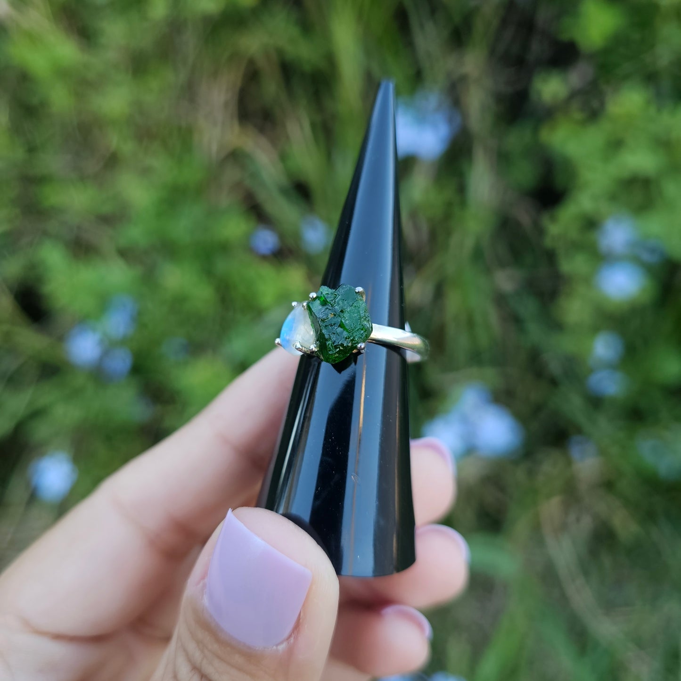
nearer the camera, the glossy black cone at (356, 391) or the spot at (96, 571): glossy black cone at (356, 391)
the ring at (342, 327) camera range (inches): 4.4
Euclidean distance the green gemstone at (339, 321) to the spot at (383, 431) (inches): 0.7
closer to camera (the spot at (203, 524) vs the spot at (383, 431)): spot at (383, 431)
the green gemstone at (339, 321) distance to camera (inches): 4.4
